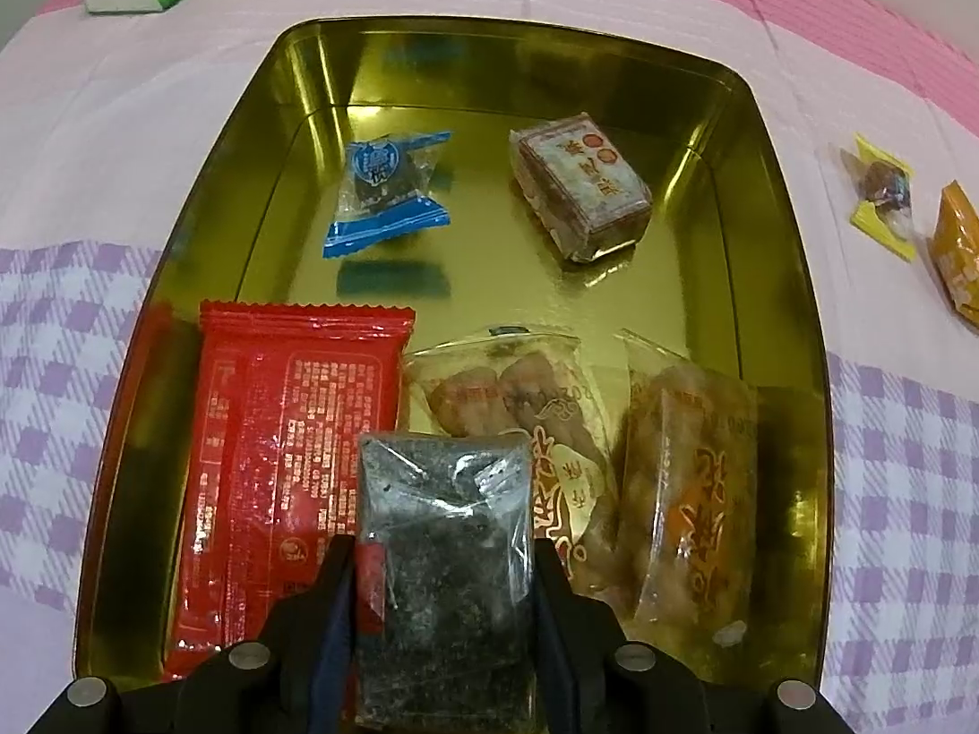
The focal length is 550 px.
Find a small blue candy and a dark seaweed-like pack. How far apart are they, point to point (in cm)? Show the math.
Small blue candy: at (389, 192), depth ≈ 17.5 cm
Dark seaweed-like pack: at (447, 564), depth ≈ 10.1 cm
Difference across the image ≈ 10.3 cm
Depth difference = 17.5 − 10.1 = 7.4 cm
Distance = √(difference across the image² + depth difference²) = √(10.3² + 7.4²) = 12.7 cm
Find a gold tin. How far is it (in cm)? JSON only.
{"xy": [787, 304], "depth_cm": 13.8}
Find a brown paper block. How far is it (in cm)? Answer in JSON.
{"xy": [581, 188], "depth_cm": 16.8}
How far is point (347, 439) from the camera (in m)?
0.139
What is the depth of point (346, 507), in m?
0.133
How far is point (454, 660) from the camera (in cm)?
9.7
